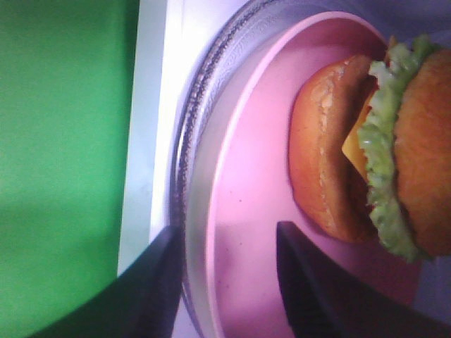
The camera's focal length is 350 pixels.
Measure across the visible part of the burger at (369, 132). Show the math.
True size ≈ 10.4 cm
Opposite edges: (369, 58), (369, 239)
Apparent size = 239 - 58 = 181 px
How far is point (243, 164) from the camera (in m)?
0.176
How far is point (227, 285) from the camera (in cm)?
17.0
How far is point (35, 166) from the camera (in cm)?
15.5
